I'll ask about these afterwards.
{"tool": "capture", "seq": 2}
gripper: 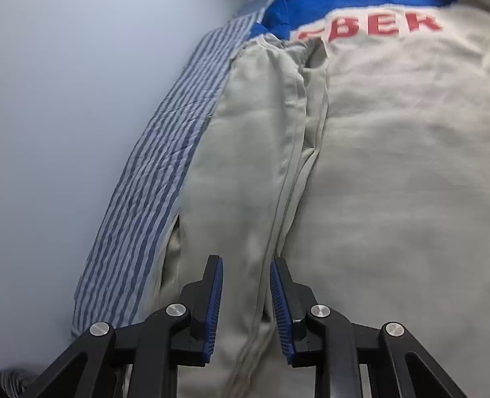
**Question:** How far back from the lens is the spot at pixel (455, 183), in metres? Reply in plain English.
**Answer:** 0.116 metres.

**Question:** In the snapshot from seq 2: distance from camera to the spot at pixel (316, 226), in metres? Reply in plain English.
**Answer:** It's 0.165 metres away.

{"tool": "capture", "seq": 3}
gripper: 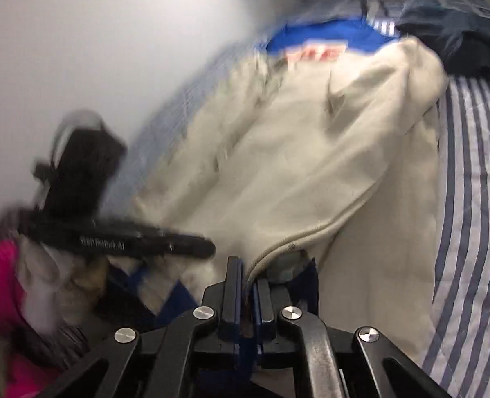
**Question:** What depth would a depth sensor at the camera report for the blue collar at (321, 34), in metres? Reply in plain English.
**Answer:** 0.492 metres from the camera.

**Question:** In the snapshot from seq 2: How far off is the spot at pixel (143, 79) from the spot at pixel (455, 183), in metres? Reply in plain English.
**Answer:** Straight line: 0.507 metres.

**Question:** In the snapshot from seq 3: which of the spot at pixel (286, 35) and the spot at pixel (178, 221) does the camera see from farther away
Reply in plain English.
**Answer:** The spot at pixel (286, 35), it's more distant.

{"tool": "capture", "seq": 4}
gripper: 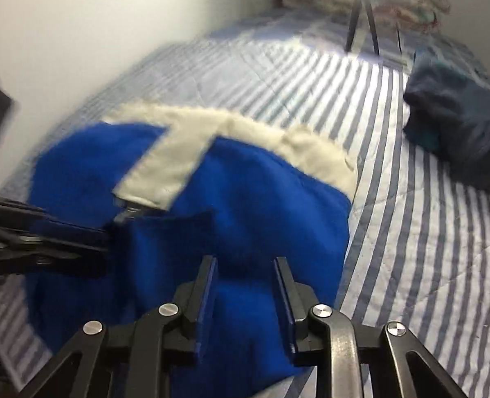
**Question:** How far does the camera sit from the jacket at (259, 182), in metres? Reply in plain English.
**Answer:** I'd say 0.181 metres.

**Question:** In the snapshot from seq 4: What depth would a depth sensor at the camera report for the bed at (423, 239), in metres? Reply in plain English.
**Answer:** I'd say 0.190 metres.

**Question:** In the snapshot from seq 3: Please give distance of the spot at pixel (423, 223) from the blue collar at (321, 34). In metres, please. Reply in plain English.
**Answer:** My estimate is 0.523 metres.

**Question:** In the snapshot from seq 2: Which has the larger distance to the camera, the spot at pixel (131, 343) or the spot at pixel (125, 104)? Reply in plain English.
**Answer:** The spot at pixel (125, 104) is further away.

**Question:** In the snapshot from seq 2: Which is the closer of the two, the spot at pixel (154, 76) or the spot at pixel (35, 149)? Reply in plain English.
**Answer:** The spot at pixel (35, 149), I think.

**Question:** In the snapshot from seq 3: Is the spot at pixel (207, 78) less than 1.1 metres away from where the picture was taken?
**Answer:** Yes

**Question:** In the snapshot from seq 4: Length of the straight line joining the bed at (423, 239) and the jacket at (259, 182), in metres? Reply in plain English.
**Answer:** Around 0.163 metres.

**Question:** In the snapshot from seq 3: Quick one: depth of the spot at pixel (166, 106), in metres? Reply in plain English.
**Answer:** About 0.607 metres.

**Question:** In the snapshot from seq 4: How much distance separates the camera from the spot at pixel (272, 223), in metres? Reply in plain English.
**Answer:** 0.159 metres.

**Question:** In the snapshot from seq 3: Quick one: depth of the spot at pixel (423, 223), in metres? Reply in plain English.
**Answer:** The spot at pixel (423, 223) sits about 0.176 metres away.

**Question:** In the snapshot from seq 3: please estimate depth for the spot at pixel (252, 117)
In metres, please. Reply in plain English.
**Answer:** 0.377 metres, roughly.

